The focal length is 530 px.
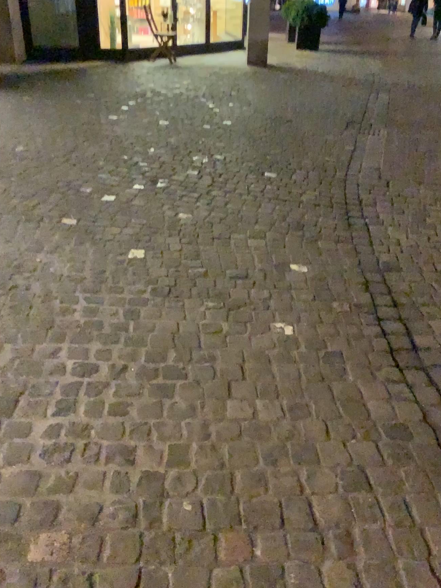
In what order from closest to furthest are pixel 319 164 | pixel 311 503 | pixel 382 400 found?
pixel 311 503 < pixel 382 400 < pixel 319 164

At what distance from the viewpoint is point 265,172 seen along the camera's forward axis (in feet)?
13.7

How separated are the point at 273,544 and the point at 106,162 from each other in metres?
3.37

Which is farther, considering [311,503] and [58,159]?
[58,159]

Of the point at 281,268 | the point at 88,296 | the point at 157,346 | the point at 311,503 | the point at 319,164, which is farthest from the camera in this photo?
the point at 319,164

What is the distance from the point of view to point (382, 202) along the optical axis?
3.74 metres

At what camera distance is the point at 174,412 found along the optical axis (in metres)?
1.83

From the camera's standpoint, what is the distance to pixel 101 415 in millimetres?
1791

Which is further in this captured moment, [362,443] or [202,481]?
[362,443]

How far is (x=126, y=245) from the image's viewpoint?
9.54ft

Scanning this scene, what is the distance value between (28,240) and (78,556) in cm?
191

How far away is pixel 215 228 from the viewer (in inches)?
126

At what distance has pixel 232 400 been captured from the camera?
1905 millimetres

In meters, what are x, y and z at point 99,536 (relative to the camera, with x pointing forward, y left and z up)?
(1.41, 0.32, -0.63)

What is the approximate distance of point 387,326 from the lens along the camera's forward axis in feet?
7.75

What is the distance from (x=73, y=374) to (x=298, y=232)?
1741 millimetres

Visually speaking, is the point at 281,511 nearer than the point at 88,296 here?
Yes

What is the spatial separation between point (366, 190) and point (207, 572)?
320 centimetres

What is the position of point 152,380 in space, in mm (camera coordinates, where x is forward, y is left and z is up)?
(1967, 250, -313)

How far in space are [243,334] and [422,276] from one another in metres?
1.13

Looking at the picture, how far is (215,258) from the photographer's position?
9.38ft

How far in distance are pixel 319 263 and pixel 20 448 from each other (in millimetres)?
1790

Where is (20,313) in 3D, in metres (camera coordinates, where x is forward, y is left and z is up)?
(2.27, 0.84, -0.08)
